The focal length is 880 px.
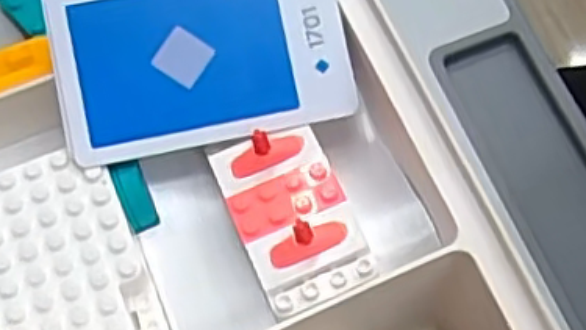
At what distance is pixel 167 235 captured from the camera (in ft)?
0.88

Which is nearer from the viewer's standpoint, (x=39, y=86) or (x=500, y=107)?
(x=39, y=86)

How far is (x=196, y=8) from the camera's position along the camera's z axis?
268 millimetres

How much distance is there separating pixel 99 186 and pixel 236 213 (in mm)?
42

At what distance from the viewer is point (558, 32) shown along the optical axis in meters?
1.13

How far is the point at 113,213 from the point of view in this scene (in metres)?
0.26

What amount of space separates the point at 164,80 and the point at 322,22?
0.166 ft

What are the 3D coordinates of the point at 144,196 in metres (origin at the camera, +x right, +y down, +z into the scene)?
(-0.045, 0.009, 0.267)

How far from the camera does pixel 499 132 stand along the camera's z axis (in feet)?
1.15

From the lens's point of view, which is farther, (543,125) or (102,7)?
(543,125)

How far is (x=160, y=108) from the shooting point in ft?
0.86

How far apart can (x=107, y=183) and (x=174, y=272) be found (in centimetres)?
3.3

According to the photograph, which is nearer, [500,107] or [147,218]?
[147,218]

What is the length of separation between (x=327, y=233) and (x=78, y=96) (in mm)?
84

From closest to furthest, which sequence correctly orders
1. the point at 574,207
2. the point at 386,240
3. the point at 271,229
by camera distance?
1. the point at 271,229
2. the point at 386,240
3. the point at 574,207

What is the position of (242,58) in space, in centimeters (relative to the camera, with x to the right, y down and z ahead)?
(-1.5, -3.2, 26.7)

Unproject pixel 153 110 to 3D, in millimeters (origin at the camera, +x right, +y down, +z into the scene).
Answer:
(-41, -16, 262)

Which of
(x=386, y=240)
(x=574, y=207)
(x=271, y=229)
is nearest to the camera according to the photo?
(x=271, y=229)

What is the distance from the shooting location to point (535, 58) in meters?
0.36

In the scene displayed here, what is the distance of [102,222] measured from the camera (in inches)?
10.00

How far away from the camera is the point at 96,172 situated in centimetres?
26.1
